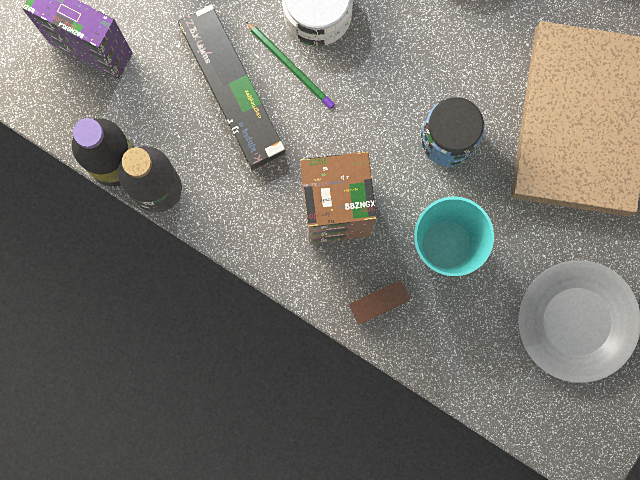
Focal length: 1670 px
### Width across the cup, please. [centimeters]
9 cm

